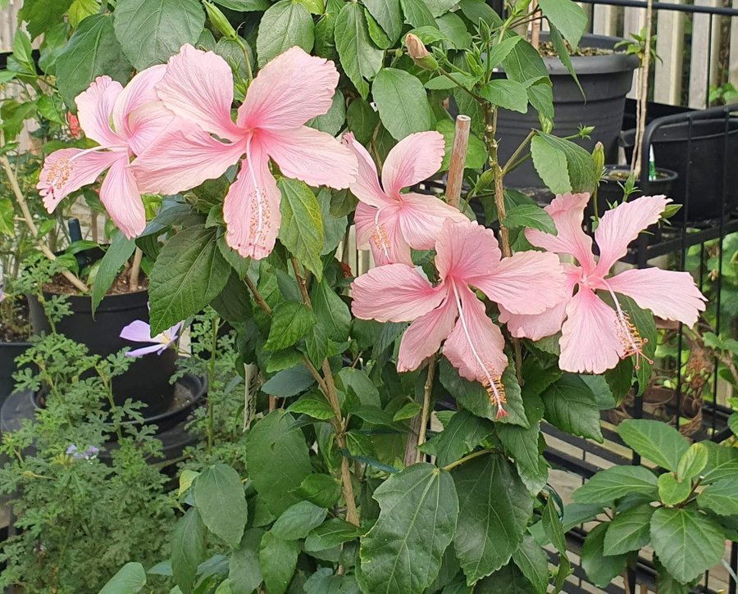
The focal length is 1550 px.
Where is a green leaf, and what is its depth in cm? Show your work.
Position in the image: (489, 514)
Endpoints: (483, 577), (494, 455)
Size in pixels = √((494 - 483)² + (577 - 455)²) = 122 px
Actual size ≈ 9.0 cm
Distance from the camera = focal length × actual size / size in pixels = 1550 × 9.0 / 122 = 114.3 cm
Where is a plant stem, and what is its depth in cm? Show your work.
Position in the image: (327, 393)
Endpoints: (290, 258), (357, 523)
Size in pixels = √((357 - 290)² + (523 - 258)²) = 273 px
Actual size ≈ 21.9 cm
Distance from the camera = focal length × actual size / size in pixels = 1550 × 21.9 / 273 = 124.3 cm
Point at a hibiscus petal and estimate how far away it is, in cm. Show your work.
Position in the image: (252, 206)
Endpoints: (251, 256), (256, 142)
Size in pixels = √((256 - 251)² + (256 - 142)²) = 114 px
Actual size ≈ 7.4 cm
Distance from the camera = focal length × actual size / size in pixels = 1550 × 7.4 / 114 = 100.6 cm
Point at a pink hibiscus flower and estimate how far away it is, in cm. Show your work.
Position in the image: (248, 137)
Endpoints: (136, 160), (346, 148)
Size in pixels = √((346 - 136)² + (160 - 148)²) = 210 px
Actual size ≈ 13.7 cm
Distance from the camera = focal length × actual size / size in pixels = 1550 × 13.7 / 210 = 101.1 cm
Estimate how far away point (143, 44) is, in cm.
112.4
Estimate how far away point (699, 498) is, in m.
1.43
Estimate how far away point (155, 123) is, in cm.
104.0
